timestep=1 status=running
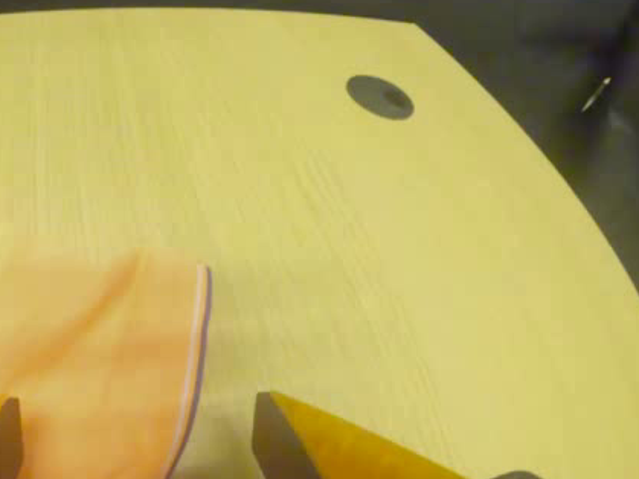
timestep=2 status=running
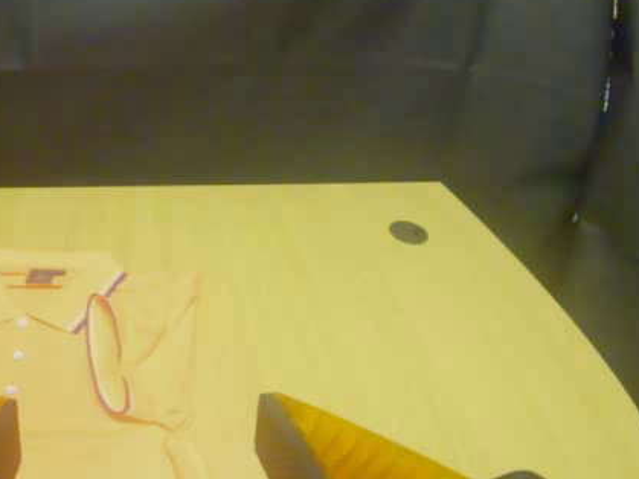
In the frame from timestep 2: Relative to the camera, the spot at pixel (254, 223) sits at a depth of 60cm.
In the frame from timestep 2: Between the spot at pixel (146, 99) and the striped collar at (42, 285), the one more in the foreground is the striped collar at (42, 285).
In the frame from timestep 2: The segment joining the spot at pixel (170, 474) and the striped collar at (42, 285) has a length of 25cm.
